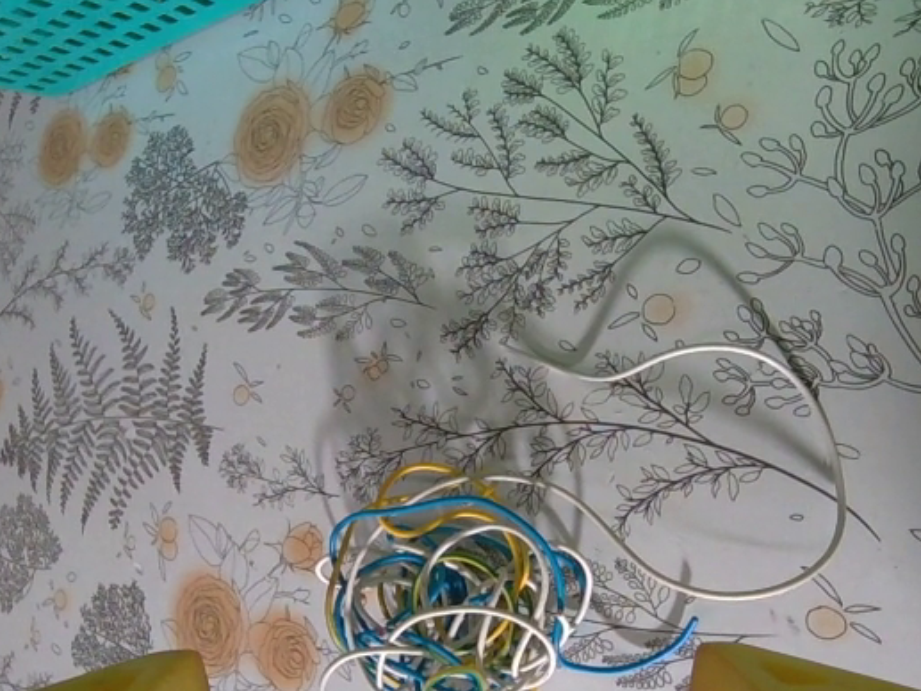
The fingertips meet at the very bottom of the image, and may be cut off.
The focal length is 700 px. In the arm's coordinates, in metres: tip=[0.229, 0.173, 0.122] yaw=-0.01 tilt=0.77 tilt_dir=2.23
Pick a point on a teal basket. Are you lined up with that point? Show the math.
Teal basket: pixel (38, 41)
Going straight down, the gripper lands at: (657, 595)
Gap right in the image ≈ -0.225 m
Gap up in the image ≈ 0.220 m
Image right, in the arm's axes = (cos(yaw), sin(yaw)) = (cos(-0.01), sin(-0.01)) = (1.000, -0.010)
Image up, in the arm's axes = (-sin(yaw), cos(yaw)) = (0.010, 1.000)
Move = gap right × image right + gap up × image up = -0.225 × (1.000, -0.010) + 0.220 × (0.010, 1.000) = (-0.223, 0.222) m
New position = tip + move = (0.229, 0.173) + (-0.223, 0.222) = (0.006, 0.395) m
Length of the move = √((-0.223)² + 0.222²) = 0.315 m
Lined up (within 0.02 m)? 0.315 ≥ 0.02, so no
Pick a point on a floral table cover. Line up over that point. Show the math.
Floral table cover: pixel (184, 296)
Going straight down, the gripper lands at: (657, 595)
Gap right in the image ≈ -0.188 m
Gap up in the image ≈ 0.116 m
Image right, in the arm's axes = (cos(yaw), sin(yaw)) = (cos(-0.01), sin(-0.01)) = (1.000, -0.010)
Image up, in the arm's axes = (-sin(yaw), cos(yaw)) = (0.010, 1.000)
Move = gap right × image right + gap up × image up = -0.188 × (1.000, -0.010) + 0.116 × (0.010, 1.000) = (-0.187, 0.118) m
New position = tip + move = (0.229, 0.173) + (-0.187, 0.118) = (0.042, 0.291) m
Length of the move = √((-0.187)² + 0.118²) = 0.221 m
Lined up before moving (within 0.02 m)? 0.221 ≥ 0.02, so no
